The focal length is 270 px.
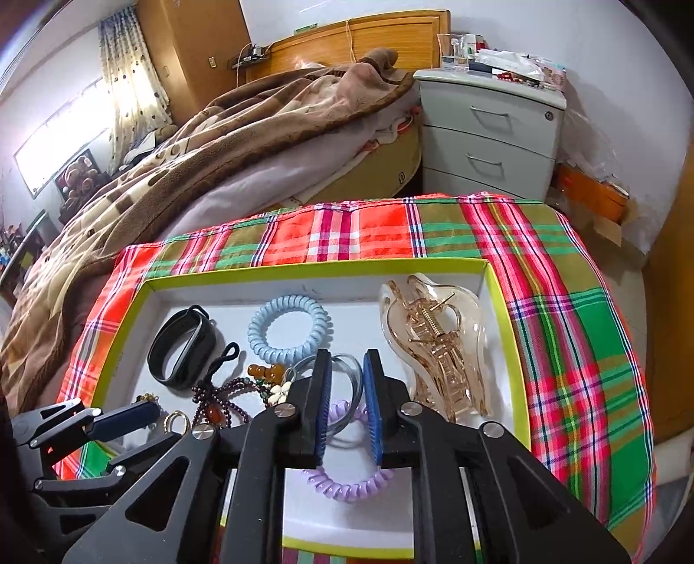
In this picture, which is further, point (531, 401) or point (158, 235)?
point (158, 235)

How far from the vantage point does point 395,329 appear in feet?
0.373

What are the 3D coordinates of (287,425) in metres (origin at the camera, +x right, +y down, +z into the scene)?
(-0.017, 0.040, 0.072)

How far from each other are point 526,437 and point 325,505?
101 mm

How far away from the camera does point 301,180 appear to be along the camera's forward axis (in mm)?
492

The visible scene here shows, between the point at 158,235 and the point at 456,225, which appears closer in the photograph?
the point at 456,225

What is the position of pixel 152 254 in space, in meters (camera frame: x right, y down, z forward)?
(-0.247, -0.047, 0.275)

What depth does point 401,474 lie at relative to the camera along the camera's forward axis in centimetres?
10.9

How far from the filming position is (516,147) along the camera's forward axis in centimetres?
49.6

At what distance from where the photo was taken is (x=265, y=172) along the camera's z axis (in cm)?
44.4

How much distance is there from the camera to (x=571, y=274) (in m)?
0.157

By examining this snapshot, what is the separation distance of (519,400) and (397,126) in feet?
2.481

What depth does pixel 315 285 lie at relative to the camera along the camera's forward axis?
17.5 cm

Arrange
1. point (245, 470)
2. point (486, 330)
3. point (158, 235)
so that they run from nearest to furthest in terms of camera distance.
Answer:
point (245, 470) < point (486, 330) < point (158, 235)

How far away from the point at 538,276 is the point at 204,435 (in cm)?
21.6

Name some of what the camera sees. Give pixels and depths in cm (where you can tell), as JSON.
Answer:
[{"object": "grey two-drawer nightstand", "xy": [489, 139], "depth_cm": 53.1}, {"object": "red-green plaid cloth", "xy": [564, 329], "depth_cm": 13.3}, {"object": "clear bangle", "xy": [351, 368]}, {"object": "purple coil tie", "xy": [348, 493]}, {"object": "brown blanket", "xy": [194, 173], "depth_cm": 42.2}]

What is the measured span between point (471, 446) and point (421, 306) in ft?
0.231

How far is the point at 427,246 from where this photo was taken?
0.652 ft
